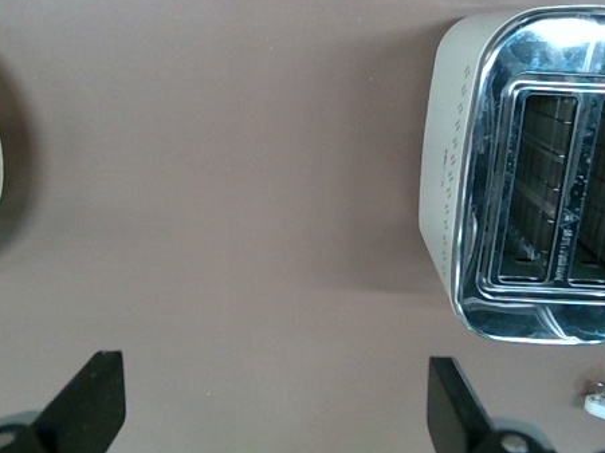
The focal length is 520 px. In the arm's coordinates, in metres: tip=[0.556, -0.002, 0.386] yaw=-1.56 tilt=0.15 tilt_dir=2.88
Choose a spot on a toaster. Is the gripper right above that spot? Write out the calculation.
Toaster: at (562, 107)
Where the gripper would land: (315, 139)
Offset right in the image ≈ 0.179 m
Offset up in the image ≈ 0.053 m
Image right, in the arm's axes = (cos(yaw), sin(yaw)) = (cos(-1.56), sin(-1.56)) = (0.011, -1.000)
Image up, in the arm's axes = (-sin(yaw), cos(yaw)) = (1.000, 0.011)
Move = offset right × image right + offset up × image up = 0.179 × (0.011, -1.000) + 0.053 × (1.000, 0.011) = (0.055, -0.178) m
Goal = tip + move = (0.556, -0.002) + (0.055, -0.178) = (0.611, -0.180) m
Length of the move = √(0.055² + (-0.178)²) = 0.186 m
Lined up (within 0.02 m)? 0.186 ≥ 0.02, so no
